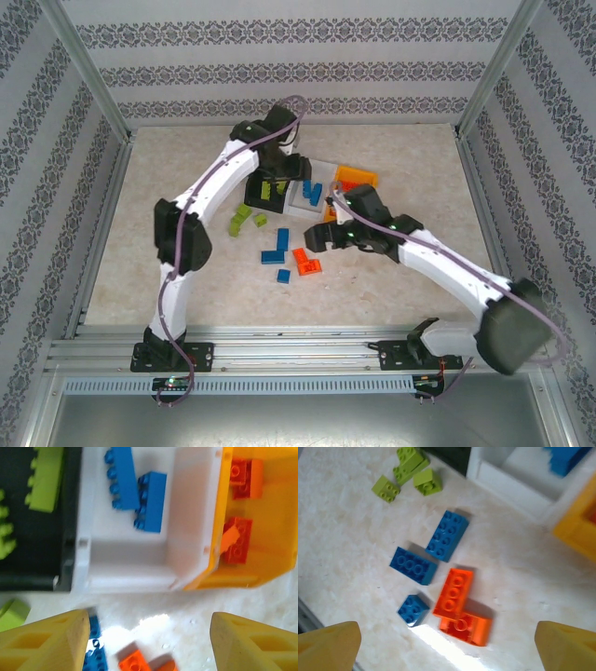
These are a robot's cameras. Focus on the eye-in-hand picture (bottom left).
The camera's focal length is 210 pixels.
How far the fingers are from the bins seen at x=195, y=467, in mm?

~170 mm

